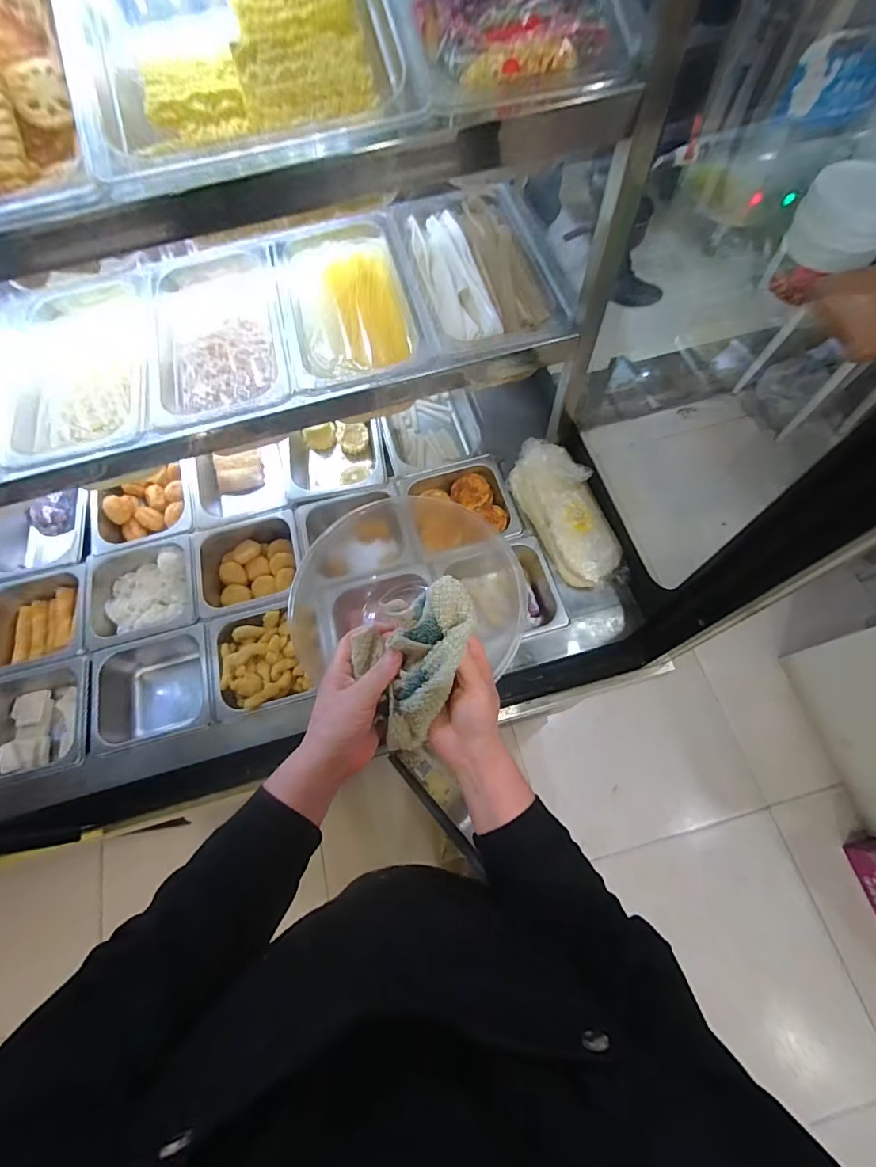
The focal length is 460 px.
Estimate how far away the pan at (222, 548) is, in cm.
77.6
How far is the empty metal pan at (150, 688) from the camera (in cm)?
71.7
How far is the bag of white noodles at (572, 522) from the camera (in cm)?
70.8
